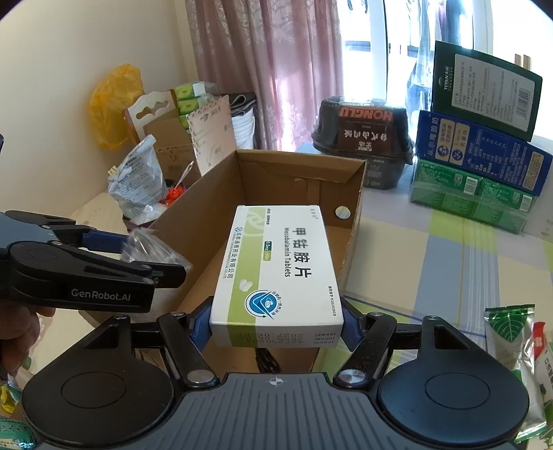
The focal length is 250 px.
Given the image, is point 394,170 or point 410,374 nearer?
point 410,374

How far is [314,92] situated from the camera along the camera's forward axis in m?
1.31

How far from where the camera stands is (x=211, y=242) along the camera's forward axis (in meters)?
0.38

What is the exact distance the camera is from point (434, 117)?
1.092 ft

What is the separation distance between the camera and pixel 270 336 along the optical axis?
0.11 meters

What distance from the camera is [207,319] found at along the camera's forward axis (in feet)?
0.36

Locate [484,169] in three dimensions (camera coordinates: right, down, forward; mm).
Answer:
(365, -121, 330)

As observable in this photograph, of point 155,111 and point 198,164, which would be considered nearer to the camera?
point 198,164

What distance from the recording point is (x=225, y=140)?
1.23 metres

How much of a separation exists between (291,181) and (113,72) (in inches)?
54.03

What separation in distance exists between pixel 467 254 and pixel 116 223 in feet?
4.08

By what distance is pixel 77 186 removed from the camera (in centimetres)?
114.9

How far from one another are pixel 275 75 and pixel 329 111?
1149mm

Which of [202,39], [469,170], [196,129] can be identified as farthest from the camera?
[202,39]

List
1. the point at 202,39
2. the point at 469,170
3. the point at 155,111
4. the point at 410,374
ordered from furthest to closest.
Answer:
the point at 202,39 > the point at 155,111 > the point at 469,170 > the point at 410,374

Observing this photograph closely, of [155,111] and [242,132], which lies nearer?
[155,111]

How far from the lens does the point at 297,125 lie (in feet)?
4.91

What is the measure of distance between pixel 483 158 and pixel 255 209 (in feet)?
1.35

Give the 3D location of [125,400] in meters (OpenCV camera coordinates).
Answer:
(-0.033, 0.036, 0.042)

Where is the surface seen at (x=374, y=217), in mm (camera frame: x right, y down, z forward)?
(175, -38, 435)

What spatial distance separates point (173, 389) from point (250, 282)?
0.08 m

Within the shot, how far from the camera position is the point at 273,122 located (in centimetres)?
147.8

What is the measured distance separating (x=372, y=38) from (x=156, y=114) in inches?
50.64
